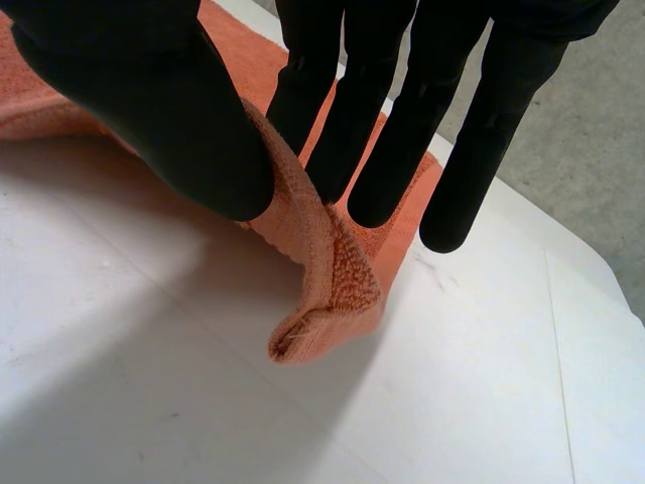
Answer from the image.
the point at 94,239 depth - 15.4 centimeters.
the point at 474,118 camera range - 11.8 centimeters.
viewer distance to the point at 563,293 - 36.7 centimeters.
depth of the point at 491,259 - 33.6 centimeters.
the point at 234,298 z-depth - 16.6 centimeters.
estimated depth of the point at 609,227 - 56.0 centimeters.
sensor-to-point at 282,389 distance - 14.7 centimeters.
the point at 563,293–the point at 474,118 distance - 32.0 centimeters.
